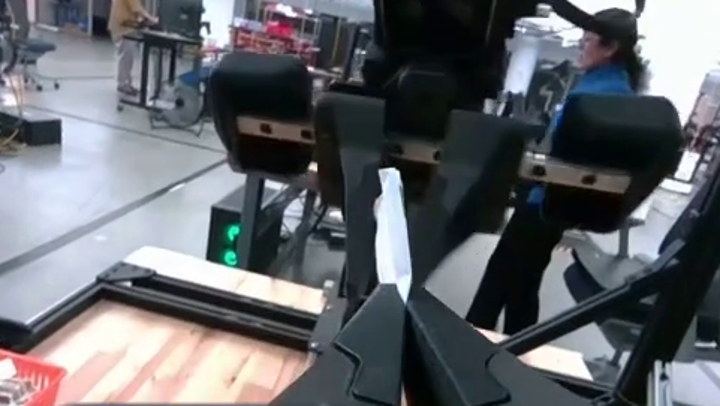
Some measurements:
lens-to-spot at pixel <324, 150> distance: 0.7 ft
farther target (the spot at pixel <119, 192>, the spot at pixel <630, 294>): The spot at pixel <119, 192>
measured depth of the spot at pixel <148, 228>: 10.3 ft
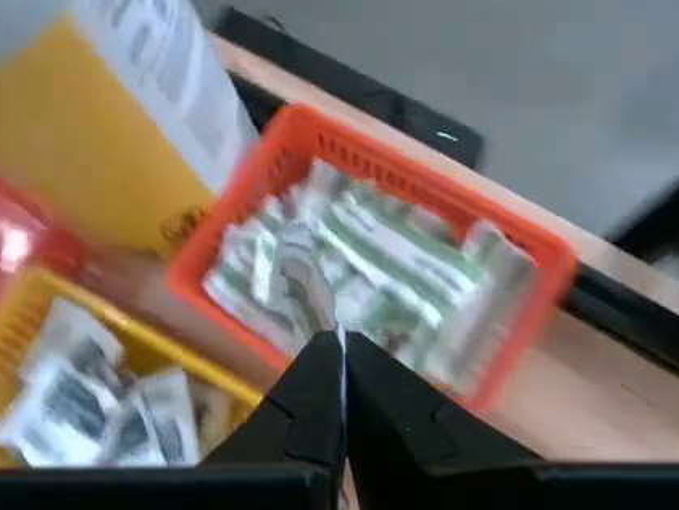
lens-to-spot at pixel <662, 52> distance: 4.0 ft
farther target (the spot at pixel <179, 20>, the spot at pixel <54, 87>): The spot at pixel <179, 20>
measured depth of the spot at pixel <195, 443>: 0.8 ft
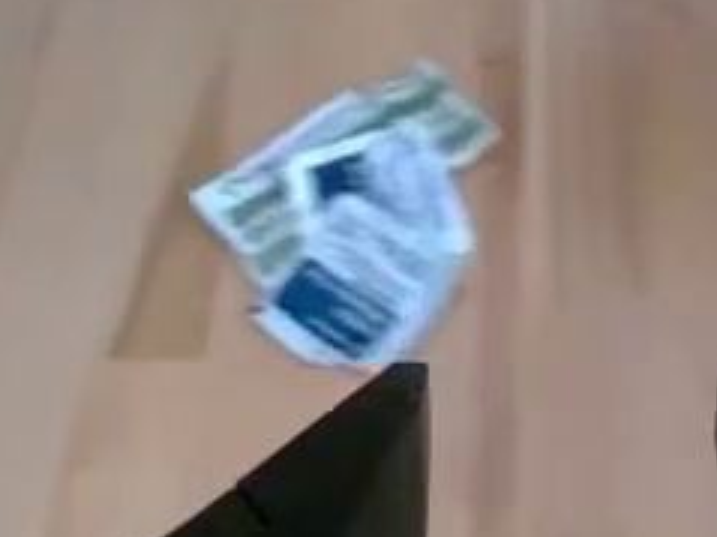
lens-to-spot at pixel <217, 154> distance: 1.1 ft
farther target (the spot at pixel <691, 481>, the spot at pixel <64, 523>): The spot at pixel <64, 523>
measured depth of the spot at pixel <31, 244>: 1.1 ft
